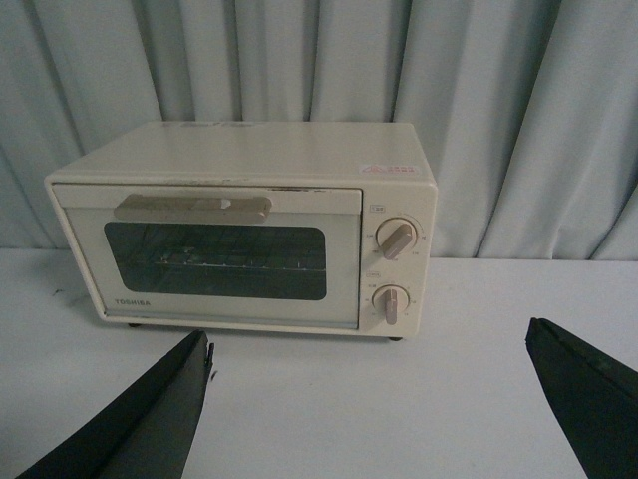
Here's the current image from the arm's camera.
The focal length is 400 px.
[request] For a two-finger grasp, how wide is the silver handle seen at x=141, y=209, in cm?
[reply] 2.3 cm.
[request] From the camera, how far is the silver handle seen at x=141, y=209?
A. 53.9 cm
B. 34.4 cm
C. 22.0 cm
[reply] B
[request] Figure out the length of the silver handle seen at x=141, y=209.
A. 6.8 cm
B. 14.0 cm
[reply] B
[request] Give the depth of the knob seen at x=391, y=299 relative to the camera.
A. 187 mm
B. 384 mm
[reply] B
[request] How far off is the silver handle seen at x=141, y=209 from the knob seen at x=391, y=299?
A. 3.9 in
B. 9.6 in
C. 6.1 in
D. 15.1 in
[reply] B
